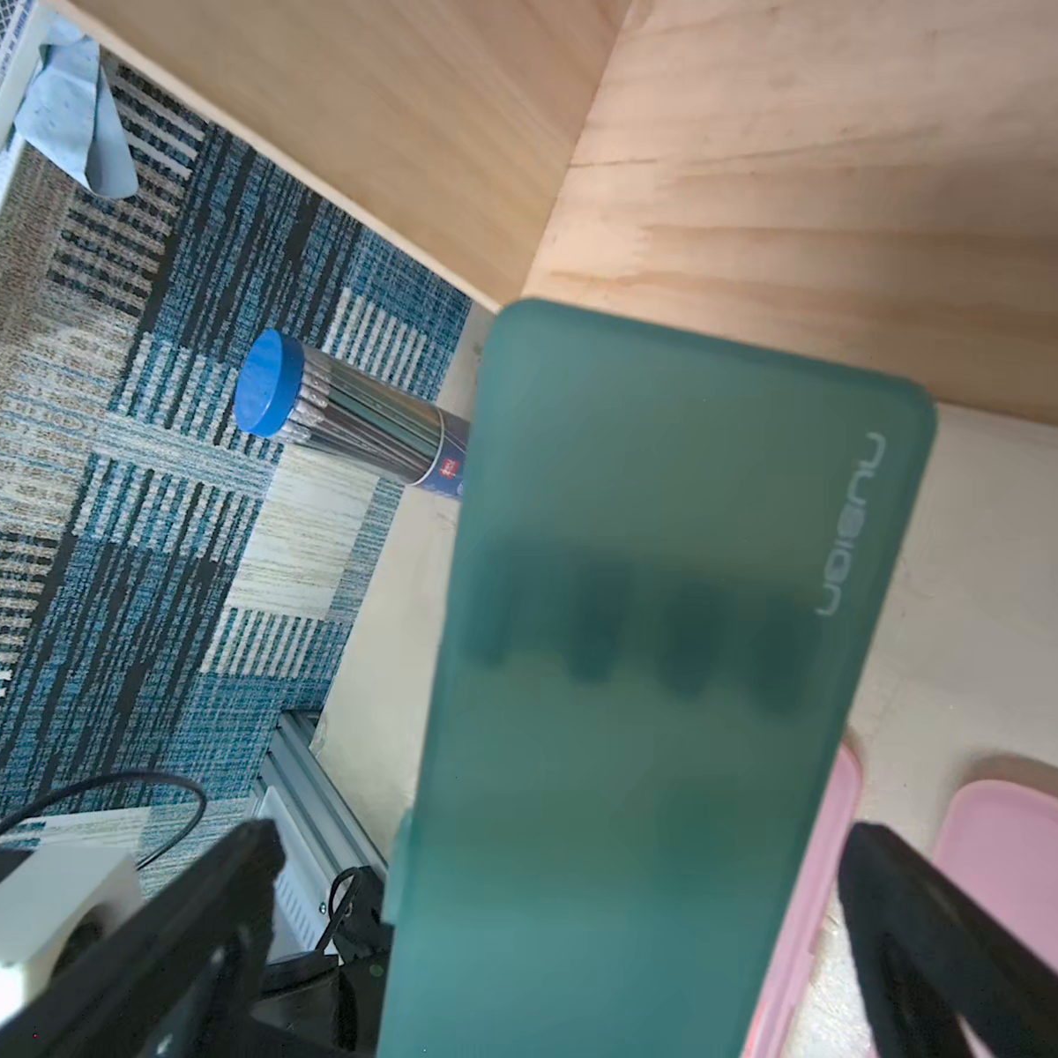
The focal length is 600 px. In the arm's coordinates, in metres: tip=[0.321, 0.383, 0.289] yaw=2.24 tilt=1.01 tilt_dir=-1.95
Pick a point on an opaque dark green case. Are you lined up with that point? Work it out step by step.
Opaque dark green case: pixel (689, 482)
Spot straight below the gripper: (903, 798)
Gap right in the picture ≈ 0.031 m (measured parallel to the ground, though from here the point appears left of the landing spot)
Gap up in the picture ≈ 0.051 m
Picture right, in the arm's axes = (cos(yaw), sin(yaw)) = (cos(2.24), sin(2.24)) = (-0.620, 0.784)
Picture up, in the arm's axes = (-sin(yaw), cos(yaw)) = (-0.784, -0.620)
Move = gap right × picture right + gap up × picture up = 0.031 × (-0.620, 0.784) + 0.051 × (-0.784, -0.620) = (-0.059, -0.007) m
Goal = tip + move = (0.321, 0.383) + (-0.059, -0.007) = (0.262, 0.376) m
Distance to move = √((-0.059)² + (-0.007)²) = 0.059 m
Lined up (within 0.02 m)? 0.059 ≥ 0.02, so no
